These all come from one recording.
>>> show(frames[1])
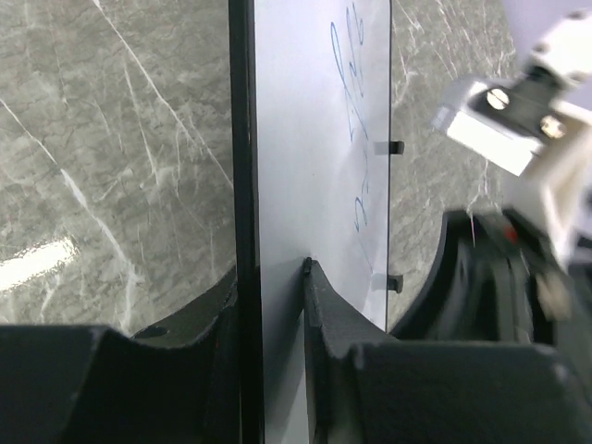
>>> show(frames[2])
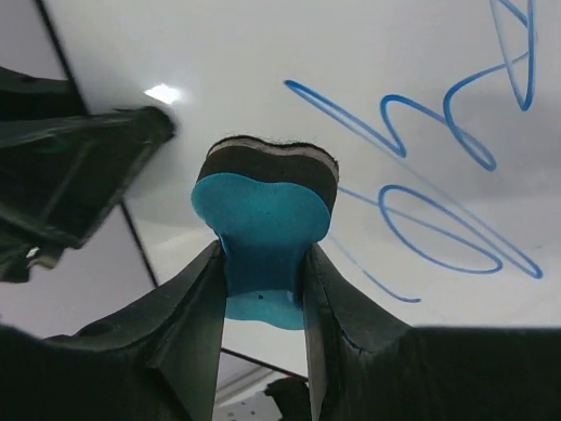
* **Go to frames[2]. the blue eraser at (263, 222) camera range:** 4.3 inches
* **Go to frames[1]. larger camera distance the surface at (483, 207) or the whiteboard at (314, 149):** the surface at (483, 207)
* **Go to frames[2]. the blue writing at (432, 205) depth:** 6.8 inches
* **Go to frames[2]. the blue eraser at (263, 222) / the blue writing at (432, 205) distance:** 3.6 inches
